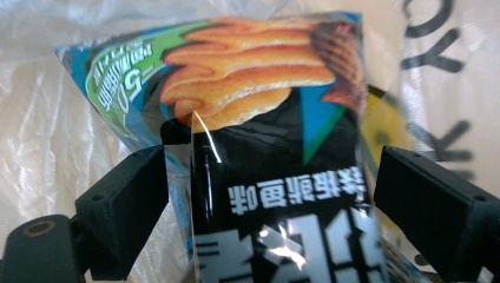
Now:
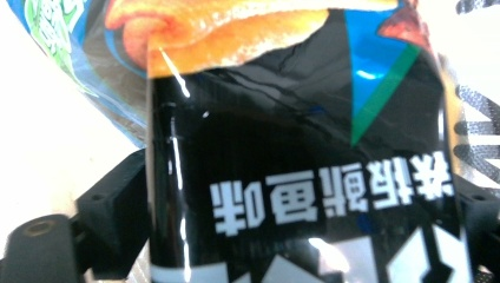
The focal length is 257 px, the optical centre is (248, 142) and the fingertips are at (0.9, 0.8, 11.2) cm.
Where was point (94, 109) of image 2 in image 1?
[128, 150]
